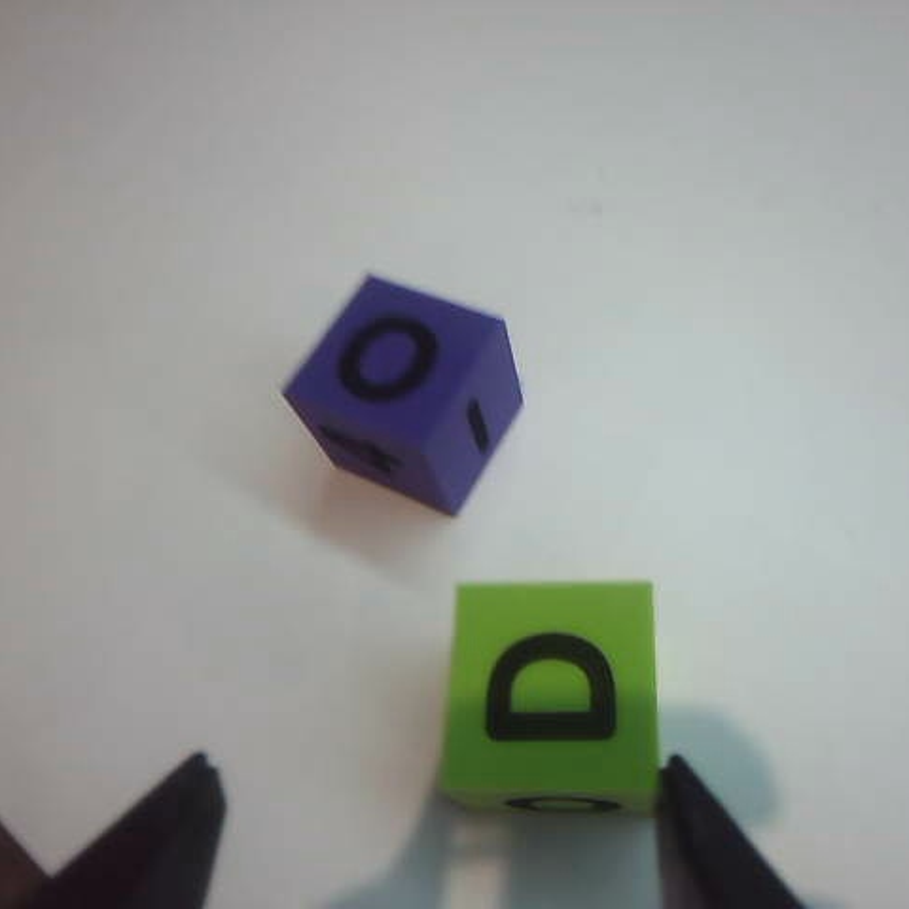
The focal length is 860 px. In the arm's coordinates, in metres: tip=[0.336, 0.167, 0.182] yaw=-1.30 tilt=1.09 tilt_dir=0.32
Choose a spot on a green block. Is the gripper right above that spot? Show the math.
Green block: pixel (552, 724)
Going straight down, the gripper lands at: (542, 895)
Offset right in the picture: about 0.005 m
Offset up in the picture: about 0.033 m
Picture right, in the arm's axes = (cos(yaw), sin(yaw)) = (cos(-1.30), sin(-1.30)) = (0.267, -0.964)
Picture up, in the arm's axes = (-sin(yaw), cos(yaw)) = (0.964, 0.267)
Move = offset right * picture right + offset up * picture up = 0.005 * (0.267, -0.964) + 0.033 * (0.964, 0.267) = (0.033, 0.004) m
Target = tip + move = (0.336, 0.167) + (0.033, 0.004) = (0.369, 0.171) m
Distance to move = sqrt(0.033^2 + 0.004^2) = 0.033 m
Lined up (within 0.02 m)? 0.033 >= 0.02, so no
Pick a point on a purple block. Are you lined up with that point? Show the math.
Purple block: pixel (408, 389)
Going straight down, the gripper lands at: (542, 895)
Offset right in the picture: about -0.039 m
Offset up in the picture: about 0.129 m
Picture right, in the arm's axes = (cos(yaw), sin(yaw)) = (cos(-1.30), sin(-1.30)) = (0.267, -0.964)
Picture up, in the arm's axes = (-sin(yaw), cos(yaw)) = (0.964, 0.267)
Move = offset right * picture right + offset up * picture up = -0.039 * (0.267, -0.964) + 0.129 * (0.964, 0.267) = (0.114, 0.072) m
Target = tip + move = (0.336, 0.167) + (0.114, 0.072) = (0.450, 0.239) m
Distance to move = sqrt(0.114^2 + 0.072^2) = 0.135 m
Lined up (within 0.02 m)? 0.135 >= 0.02, so no
